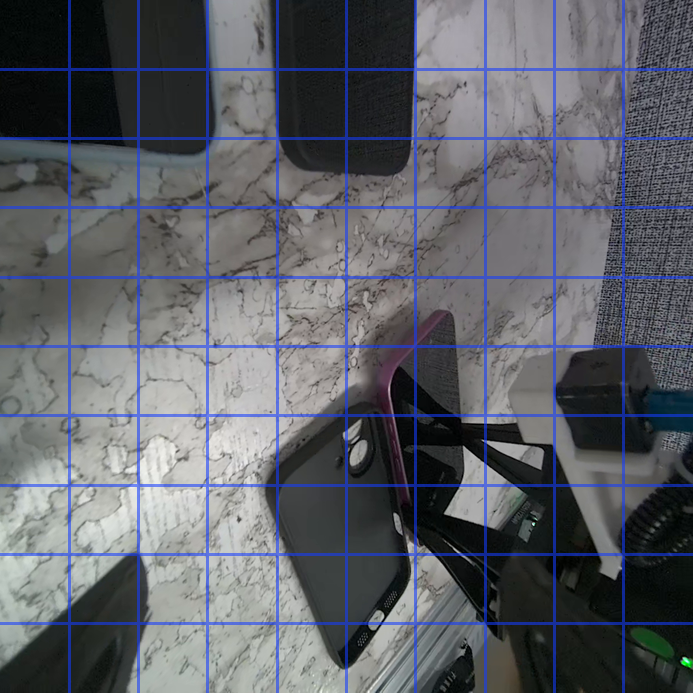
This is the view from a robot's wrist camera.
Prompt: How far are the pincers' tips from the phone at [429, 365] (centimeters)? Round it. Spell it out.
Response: sixteen centimetres

